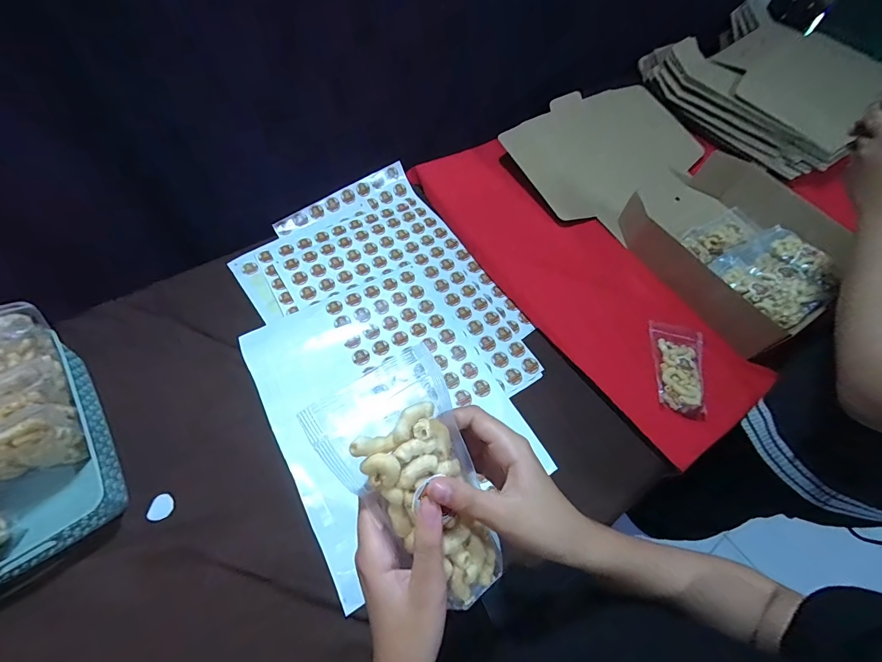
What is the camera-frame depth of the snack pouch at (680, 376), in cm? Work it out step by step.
Edge pixels: (676, 325), (679, 414)
Actual size parallel to the image plane ≈ 15.6 cm
Size in the image = √((679 − 676)² + (414 − 325)²) = 89 px
Focal length ≈ 390 px
Distance = focal length × actual size ÷ size in the image = 390 × 15.6 ÷ 89 = 68.4 cm
